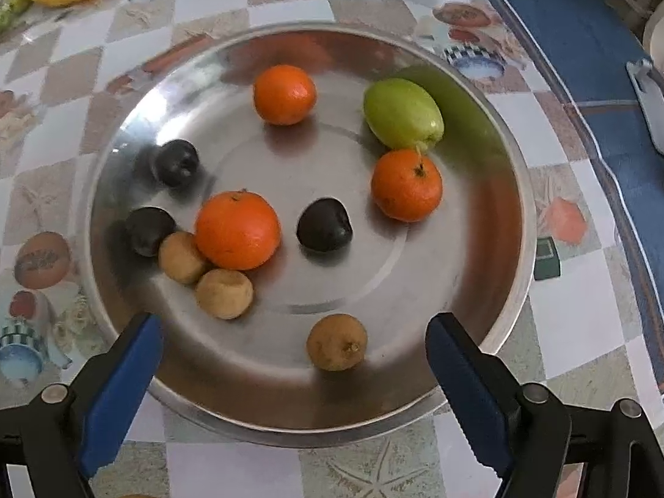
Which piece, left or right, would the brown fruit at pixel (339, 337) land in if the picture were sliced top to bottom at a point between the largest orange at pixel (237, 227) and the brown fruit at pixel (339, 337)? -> right
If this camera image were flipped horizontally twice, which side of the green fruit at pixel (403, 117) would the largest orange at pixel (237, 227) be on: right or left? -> left
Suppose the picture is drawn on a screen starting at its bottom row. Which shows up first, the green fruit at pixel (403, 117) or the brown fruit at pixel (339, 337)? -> the brown fruit
